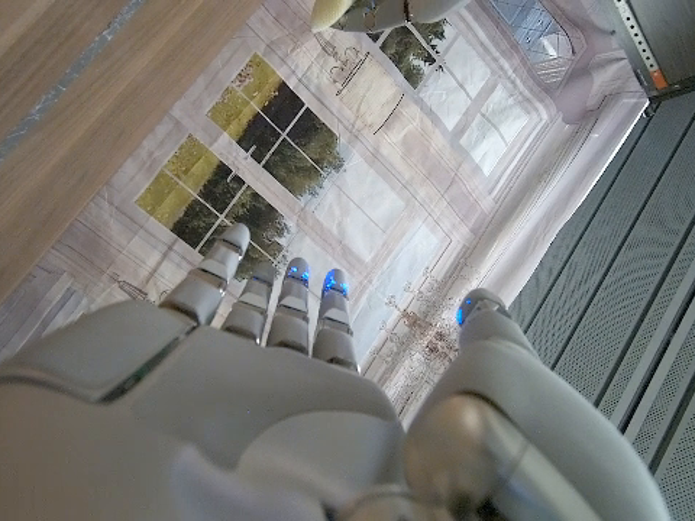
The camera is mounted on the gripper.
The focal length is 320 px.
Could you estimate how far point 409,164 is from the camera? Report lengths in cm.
71.7 cm
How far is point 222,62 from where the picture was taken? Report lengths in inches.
22.7 in
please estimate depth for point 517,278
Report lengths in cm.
85.3 cm
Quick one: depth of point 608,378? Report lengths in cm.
126.8 cm
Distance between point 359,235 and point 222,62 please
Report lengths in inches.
15.4 in
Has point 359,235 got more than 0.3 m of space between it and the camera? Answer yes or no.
Yes
